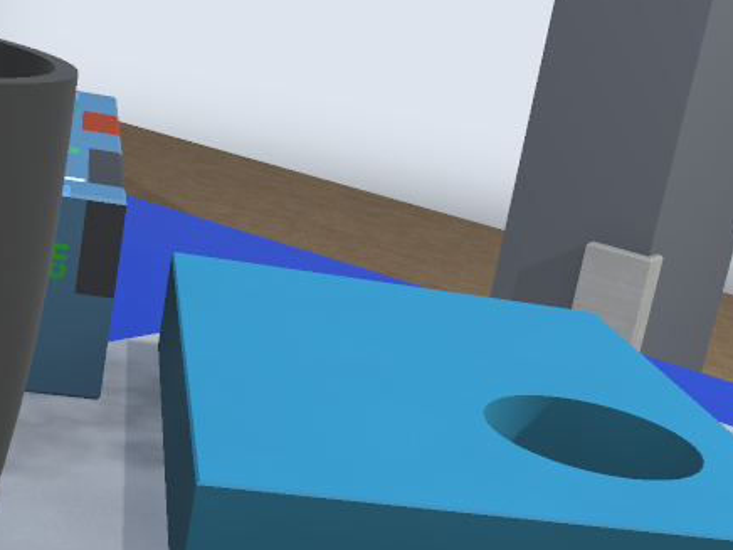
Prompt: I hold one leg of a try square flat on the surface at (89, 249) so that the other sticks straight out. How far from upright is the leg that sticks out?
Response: 90°.

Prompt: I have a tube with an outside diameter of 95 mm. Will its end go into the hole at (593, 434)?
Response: No.

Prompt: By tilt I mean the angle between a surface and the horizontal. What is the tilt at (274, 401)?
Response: 0°.

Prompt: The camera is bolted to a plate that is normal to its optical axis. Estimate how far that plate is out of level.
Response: 77°.

